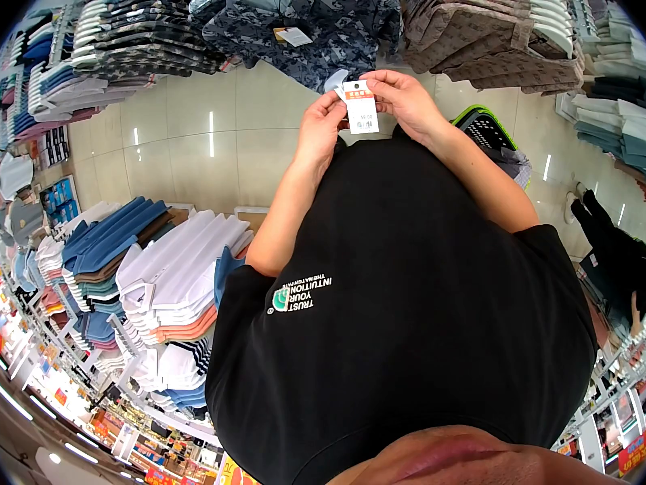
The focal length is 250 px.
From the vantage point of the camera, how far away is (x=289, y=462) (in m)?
0.135

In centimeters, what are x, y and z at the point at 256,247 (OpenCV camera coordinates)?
(-11.2, 0.9, 40.9)

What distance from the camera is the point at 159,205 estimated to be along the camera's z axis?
4.294 feet

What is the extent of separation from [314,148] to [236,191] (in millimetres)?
1415

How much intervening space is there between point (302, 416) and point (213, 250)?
967 mm

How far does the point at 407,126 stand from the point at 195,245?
979 mm

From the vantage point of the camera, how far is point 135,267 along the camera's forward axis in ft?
2.730

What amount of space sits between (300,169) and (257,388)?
0.967 feet

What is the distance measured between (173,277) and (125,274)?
248mm

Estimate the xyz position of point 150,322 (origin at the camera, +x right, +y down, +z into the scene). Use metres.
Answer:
(-0.632, 0.285, 0.711)

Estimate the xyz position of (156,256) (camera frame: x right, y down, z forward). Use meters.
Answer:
(-0.731, 0.055, 0.910)

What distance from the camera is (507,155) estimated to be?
3.101 feet

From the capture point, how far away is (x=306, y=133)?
1.125 feet

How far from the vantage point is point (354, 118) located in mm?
358

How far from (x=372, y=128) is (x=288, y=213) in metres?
0.192

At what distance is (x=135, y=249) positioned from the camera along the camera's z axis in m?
0.921

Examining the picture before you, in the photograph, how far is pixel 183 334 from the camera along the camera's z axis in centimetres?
77.3

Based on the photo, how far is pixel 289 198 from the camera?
38.2 cm
